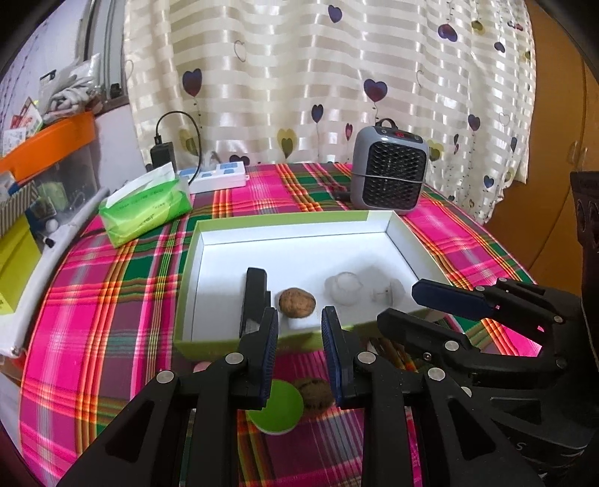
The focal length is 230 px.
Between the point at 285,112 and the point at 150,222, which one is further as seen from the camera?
the point at 285,112

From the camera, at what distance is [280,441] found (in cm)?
11.6

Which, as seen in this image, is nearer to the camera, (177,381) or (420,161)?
(177,381)

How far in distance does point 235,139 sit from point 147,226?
11.36 inches

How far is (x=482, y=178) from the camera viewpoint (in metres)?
0.645

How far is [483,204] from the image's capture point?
0.690m

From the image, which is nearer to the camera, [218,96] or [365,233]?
[365,233]

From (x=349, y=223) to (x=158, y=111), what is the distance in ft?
1.479

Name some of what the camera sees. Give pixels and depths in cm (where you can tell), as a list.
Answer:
- small clear cup [344,287]
- walnut [297,302]: 18.1 cm
- white power strip [217,178]: 37.1 cm
- grey heater [389,169]: 29.2 cm
- black charger [163,152]: 32.6 cm
- green disc [279,407]: 11.2 cm

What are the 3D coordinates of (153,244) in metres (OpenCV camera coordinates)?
(-0.189, -0.014, 0.257)

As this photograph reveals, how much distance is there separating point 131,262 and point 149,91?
0.376 m

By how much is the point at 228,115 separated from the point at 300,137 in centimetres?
16.8

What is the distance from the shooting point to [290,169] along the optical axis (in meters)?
0.474

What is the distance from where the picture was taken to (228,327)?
181mm

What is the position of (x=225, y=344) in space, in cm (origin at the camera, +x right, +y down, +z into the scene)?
(-4.9, 6.0, 13.9)

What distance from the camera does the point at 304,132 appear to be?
0.474 meters

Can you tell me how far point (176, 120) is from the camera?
363mm

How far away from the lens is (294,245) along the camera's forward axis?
268mm
